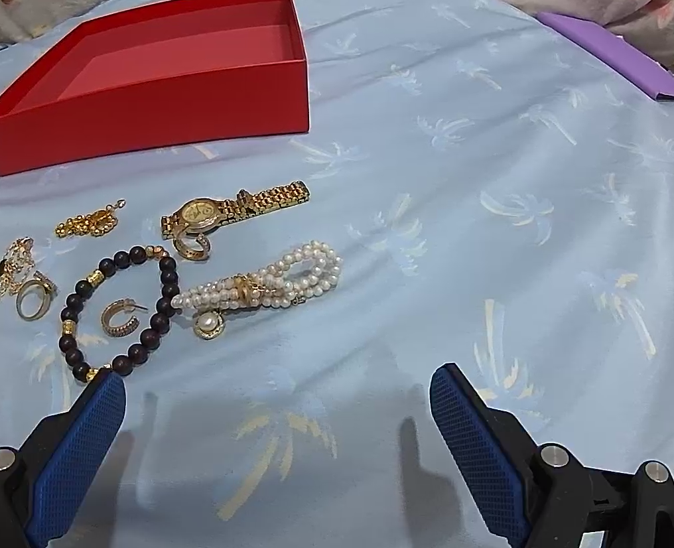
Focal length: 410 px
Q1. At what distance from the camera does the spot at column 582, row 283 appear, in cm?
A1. 17.6 centimeters

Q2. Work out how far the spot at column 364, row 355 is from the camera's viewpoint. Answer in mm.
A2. 151 millimeters

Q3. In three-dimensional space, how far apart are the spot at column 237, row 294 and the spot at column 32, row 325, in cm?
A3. 10.2 centimeters

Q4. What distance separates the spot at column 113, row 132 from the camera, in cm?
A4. 22.2 centimeters

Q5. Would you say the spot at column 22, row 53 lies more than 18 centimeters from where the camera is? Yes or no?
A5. yes

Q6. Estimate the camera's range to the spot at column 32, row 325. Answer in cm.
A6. 15.1 centimeters

